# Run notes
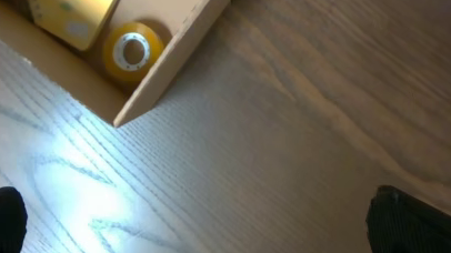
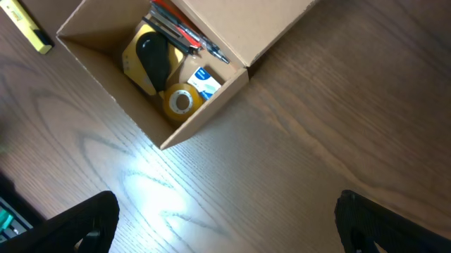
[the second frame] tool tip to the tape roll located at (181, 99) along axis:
25 centimeters
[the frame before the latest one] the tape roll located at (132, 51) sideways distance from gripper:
6 centimeters left
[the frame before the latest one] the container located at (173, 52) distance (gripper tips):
17 centimeters
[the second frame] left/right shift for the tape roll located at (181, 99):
6 centimeters left
